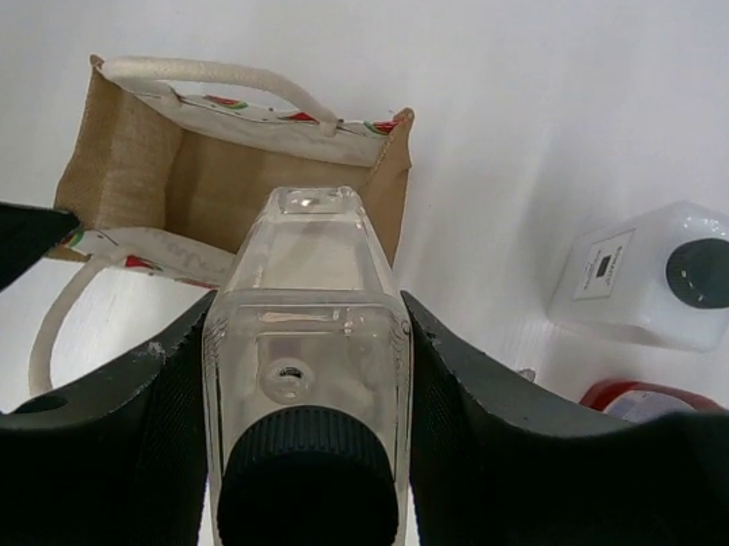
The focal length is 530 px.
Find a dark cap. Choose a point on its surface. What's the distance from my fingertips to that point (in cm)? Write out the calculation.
Where the fingertips would meet: at (309, 297), depth ~ 14.9 cm
Dark cap: at (709, 271), depth ~ 26.0 cm
Forward = object depth - fingertip depth = 26.0 - 14.9 = 11.1 cm
Right of the fingertips ~ 19.5 cm
Down from the fingertips ~ 0.3 cm
Distance = sqrt(forward**2 + right**2 + down**2) = sqrt(11.1**2 + 19.5**2 + 0.3**2) = 22.4 cm
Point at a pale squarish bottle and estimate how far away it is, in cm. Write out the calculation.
Location: (309, 343)
Opposite edges: (203, 366), (411, 366)
Size in the image = 411 - 203 = 208 px
Real size ~ 4.1 cm
Distance from the camera = focal length * real size / size in the image = 530 * 4.1 / 208 = 10.4 cm
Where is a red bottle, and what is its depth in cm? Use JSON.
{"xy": [637, 403], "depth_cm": 35.4}
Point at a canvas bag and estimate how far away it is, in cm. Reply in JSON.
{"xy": [174, 172], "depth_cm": 45.4}
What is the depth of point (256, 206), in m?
0.47
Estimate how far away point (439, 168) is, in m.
0.46
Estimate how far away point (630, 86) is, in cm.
45.3
